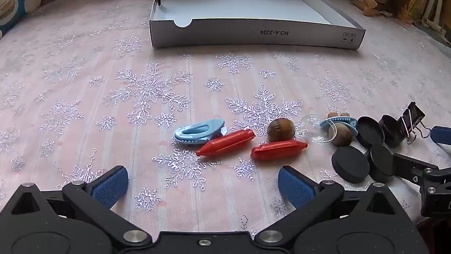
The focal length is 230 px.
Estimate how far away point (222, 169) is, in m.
0.157
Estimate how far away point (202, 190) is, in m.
0.145
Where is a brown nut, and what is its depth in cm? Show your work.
Pixel: (281, 130)
Endpoints: (266, 131), (295, 128)
Size in pixels = sqrt((295 - 266)^2 + (131 - 128)^2) = 29 px
True size ≈ 2.2 cm
Distance = focal length * true size / size in pixels = 230 * 2.2 / 29 = 17.4 cm
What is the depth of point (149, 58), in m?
0.251
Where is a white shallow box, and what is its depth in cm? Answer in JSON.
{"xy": [255, 37], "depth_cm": 26.4}
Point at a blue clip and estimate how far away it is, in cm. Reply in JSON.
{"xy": [199, 131], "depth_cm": 17.0}
